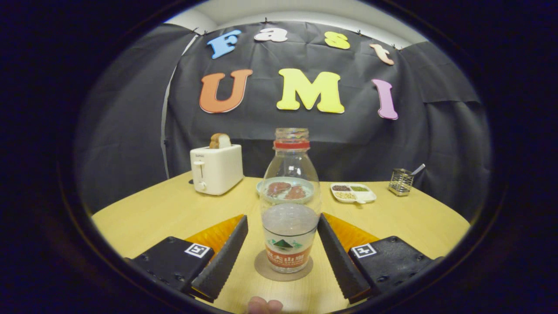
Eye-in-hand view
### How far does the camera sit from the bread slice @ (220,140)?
48.0 cm

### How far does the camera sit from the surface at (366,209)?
33.0 cm

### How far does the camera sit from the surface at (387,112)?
59.9 cm

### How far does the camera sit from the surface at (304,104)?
64.8 cm

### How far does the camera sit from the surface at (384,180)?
67.8 cm

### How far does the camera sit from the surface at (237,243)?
9.7 cm

